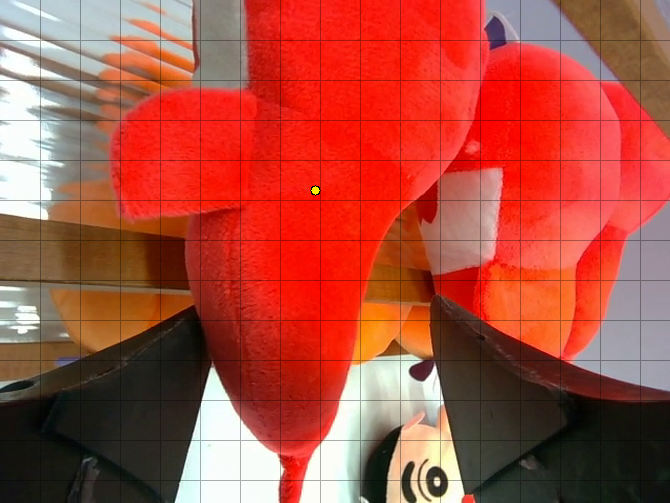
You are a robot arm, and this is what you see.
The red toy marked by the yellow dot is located 5.1 centimeters from the end effector's fingertips.
